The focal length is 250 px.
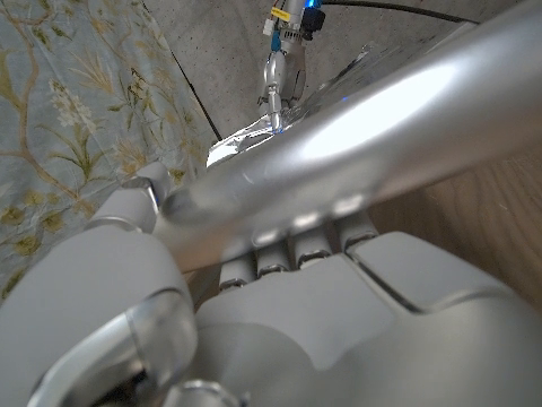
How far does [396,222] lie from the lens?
10.68 inches

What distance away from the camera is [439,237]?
226mm

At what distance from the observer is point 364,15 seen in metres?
0.73

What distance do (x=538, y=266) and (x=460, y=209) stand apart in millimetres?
82

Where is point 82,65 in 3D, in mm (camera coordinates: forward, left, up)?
(499, 406, 275)

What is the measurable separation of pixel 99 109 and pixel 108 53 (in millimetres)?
165

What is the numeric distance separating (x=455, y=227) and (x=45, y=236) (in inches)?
20.92

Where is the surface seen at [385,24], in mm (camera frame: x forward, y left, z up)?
(720, -295, 433)

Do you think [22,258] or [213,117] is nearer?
[22,258]

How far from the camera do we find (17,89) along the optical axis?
0.37 m

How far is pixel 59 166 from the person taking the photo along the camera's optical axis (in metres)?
0.40

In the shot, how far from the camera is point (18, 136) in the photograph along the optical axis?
354mm

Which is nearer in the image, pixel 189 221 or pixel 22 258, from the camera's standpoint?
pixel 189 221

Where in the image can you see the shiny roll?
(379,126)

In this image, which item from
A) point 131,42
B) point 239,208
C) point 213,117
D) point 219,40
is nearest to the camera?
point 239,208

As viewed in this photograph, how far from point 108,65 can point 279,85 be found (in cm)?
43.2

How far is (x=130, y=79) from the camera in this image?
0.62m

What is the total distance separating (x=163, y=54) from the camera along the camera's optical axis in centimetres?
76.7
